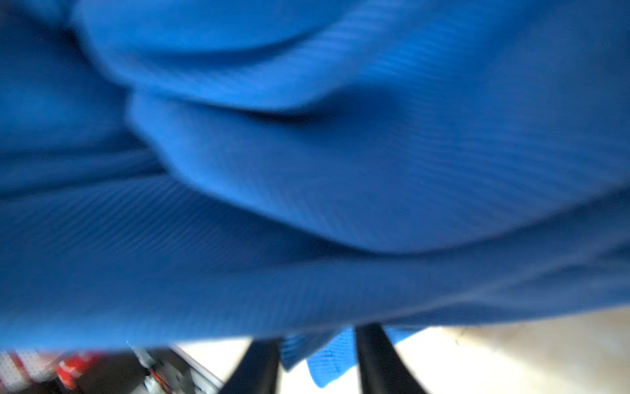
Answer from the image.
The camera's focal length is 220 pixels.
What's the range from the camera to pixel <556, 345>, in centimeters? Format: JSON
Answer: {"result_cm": 7.8}
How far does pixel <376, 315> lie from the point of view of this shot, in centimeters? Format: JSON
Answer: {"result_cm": 4.8}
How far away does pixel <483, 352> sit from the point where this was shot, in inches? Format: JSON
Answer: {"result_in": 3.6}
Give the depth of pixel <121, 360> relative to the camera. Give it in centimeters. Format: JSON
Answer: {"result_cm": 26.8}
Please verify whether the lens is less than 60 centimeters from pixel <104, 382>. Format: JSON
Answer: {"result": true}
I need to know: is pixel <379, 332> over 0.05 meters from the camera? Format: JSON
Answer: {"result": true}
